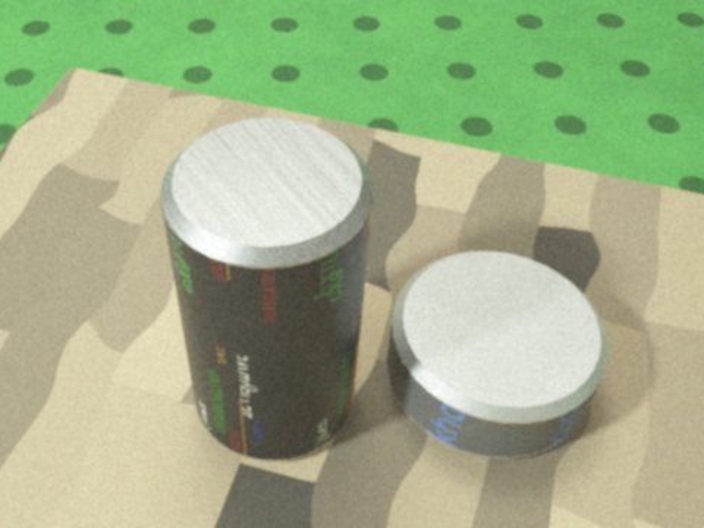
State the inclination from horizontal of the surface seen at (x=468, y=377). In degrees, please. 0°
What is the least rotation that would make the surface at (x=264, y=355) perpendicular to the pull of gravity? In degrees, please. 90°
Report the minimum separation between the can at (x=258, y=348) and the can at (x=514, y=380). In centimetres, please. 1.5 centimeters
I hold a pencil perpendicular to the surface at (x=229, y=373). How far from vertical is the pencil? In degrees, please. 90°
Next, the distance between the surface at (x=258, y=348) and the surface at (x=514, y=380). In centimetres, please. 10.4 centimeters
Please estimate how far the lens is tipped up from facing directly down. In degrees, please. 42°
